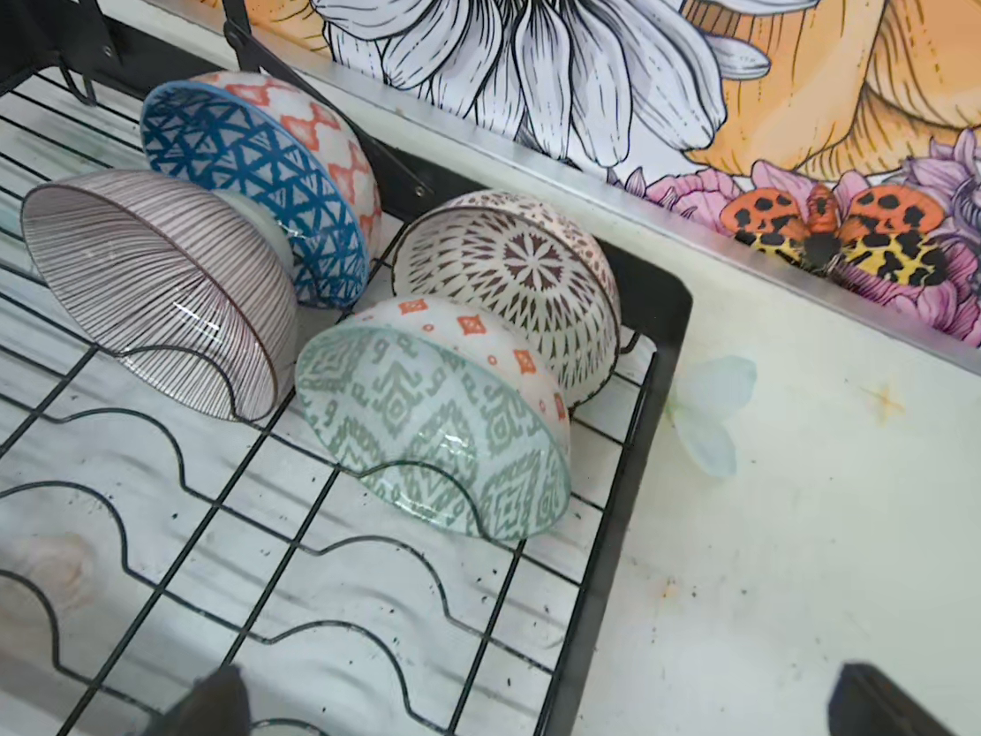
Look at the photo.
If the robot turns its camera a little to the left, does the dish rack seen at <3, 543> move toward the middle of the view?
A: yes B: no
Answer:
A
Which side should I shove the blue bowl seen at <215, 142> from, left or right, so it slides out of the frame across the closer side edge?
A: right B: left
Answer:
A
